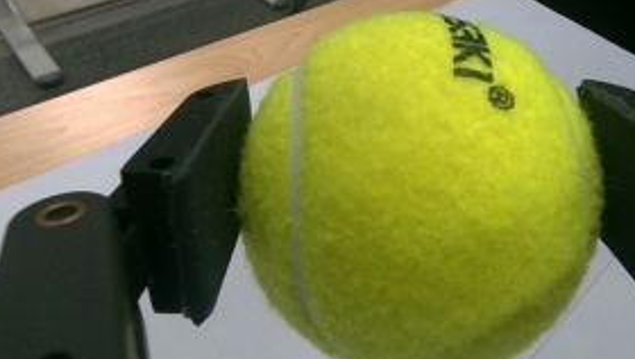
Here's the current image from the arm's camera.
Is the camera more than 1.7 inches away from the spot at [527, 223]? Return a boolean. True
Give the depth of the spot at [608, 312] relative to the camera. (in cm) 29.8
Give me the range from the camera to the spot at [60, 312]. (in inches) 2.4
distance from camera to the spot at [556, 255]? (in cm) 7.8
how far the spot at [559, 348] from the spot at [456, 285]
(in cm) 25.4
